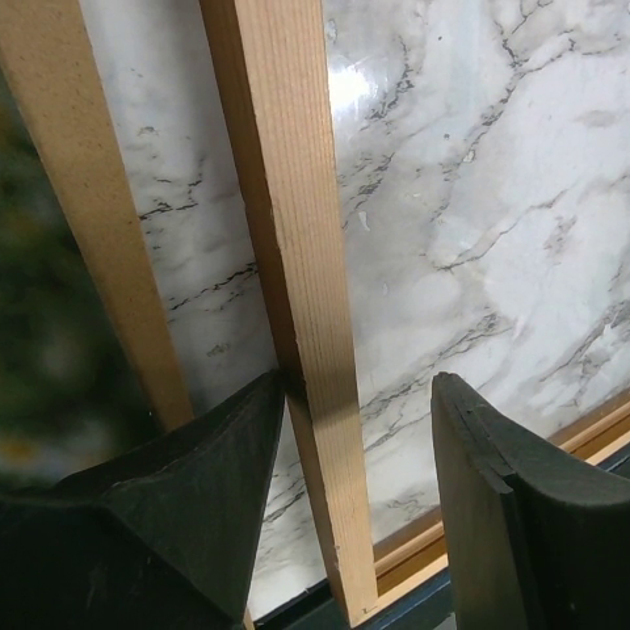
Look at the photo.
With respect to the fingers, the brown backing board at (40, 40) is located on the left.
